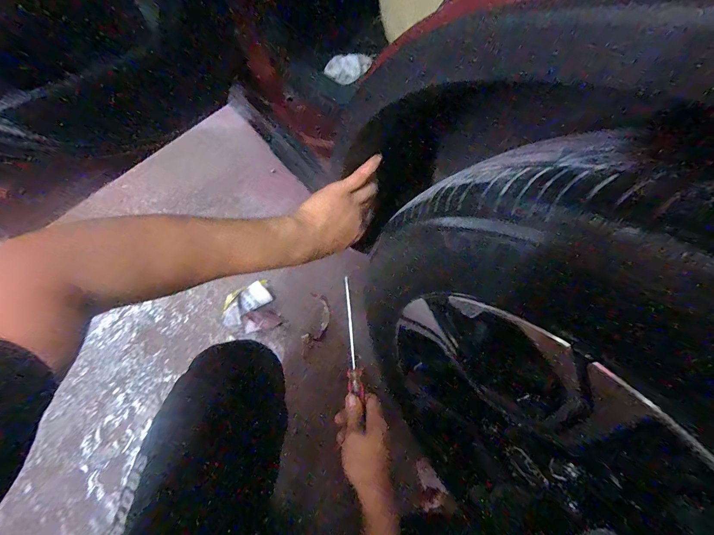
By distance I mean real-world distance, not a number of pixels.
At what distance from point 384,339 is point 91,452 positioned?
2.397ft

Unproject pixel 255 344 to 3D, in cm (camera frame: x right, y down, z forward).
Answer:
(-15.6, 11.8, 49.9)

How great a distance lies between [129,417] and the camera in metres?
0.759

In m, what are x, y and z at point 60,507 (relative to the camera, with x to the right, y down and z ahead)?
(-0.599, 0.485, 0.657)

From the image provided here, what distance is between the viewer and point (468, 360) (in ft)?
1.379

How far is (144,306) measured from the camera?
90.8cm

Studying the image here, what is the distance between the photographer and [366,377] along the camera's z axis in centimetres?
47.0

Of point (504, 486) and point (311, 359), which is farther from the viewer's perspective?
point (311, 359)

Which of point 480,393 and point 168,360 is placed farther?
point 168,360

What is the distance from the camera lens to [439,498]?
37.7 centimetres

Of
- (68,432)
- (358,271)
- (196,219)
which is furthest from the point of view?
(68,432)

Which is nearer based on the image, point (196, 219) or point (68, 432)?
point (196, 219)

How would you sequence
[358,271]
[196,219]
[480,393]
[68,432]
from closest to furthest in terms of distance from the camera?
1. [196,219]
2. [480,393]
3. [358,271]
4. [68,432]

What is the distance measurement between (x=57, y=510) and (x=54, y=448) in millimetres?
127

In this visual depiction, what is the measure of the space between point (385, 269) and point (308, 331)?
1.607 ft

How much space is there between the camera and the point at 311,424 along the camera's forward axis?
0.464 metres

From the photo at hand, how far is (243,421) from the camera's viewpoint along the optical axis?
0.461 m

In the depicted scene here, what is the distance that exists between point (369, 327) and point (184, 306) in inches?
26.41

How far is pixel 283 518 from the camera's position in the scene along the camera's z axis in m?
0.409

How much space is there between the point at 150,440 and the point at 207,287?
58.7cm

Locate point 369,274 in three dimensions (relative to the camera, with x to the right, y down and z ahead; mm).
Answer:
(19, 11, 489)

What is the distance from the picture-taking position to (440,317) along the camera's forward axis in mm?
447

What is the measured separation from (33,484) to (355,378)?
29.78 inches
